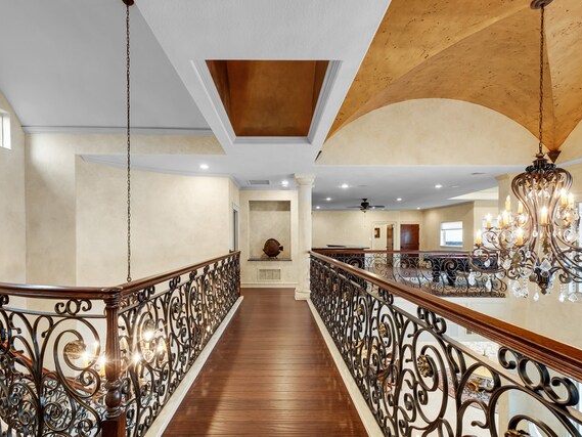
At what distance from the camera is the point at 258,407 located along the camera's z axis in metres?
2.21

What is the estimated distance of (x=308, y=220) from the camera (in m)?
5.63

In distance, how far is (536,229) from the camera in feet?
9.55

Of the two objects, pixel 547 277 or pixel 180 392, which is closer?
pixel 180 392

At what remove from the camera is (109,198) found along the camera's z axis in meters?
4.81

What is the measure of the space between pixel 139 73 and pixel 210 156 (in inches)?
55.7

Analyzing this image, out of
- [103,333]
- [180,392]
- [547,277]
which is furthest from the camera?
[103,333]

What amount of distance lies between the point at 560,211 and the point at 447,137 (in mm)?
2367

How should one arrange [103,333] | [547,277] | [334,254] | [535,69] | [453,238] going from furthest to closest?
[453,238]
[334,254]
[103,333]
[535,69]
[547,277]

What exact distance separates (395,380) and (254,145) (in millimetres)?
3122

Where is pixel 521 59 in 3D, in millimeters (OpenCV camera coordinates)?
(3005, -2078, 3775)

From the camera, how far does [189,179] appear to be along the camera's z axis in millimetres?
5689

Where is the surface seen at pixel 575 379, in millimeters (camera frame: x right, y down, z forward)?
(738, 418, 757)

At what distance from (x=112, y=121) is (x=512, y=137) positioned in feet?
21.6

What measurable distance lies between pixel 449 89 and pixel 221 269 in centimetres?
461

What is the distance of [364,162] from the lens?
489cm

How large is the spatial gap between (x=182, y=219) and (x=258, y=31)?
4.65 metres

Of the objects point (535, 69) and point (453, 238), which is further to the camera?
point (453, 238)

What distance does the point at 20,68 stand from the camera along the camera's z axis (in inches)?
135

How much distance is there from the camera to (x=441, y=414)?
1.38 meters

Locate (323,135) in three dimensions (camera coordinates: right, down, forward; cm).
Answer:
(39, -102, 341)

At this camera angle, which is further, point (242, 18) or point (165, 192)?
point (165, 192)

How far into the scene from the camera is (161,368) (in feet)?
6.89
